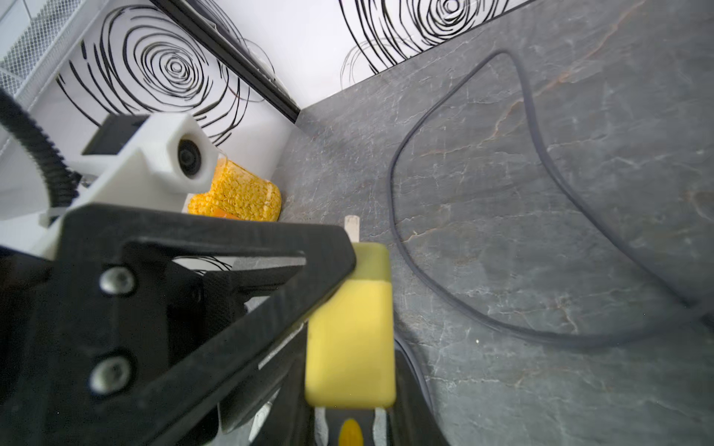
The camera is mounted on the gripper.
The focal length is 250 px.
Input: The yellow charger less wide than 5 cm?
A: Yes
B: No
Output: A
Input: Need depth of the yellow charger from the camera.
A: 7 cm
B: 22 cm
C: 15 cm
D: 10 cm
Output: A
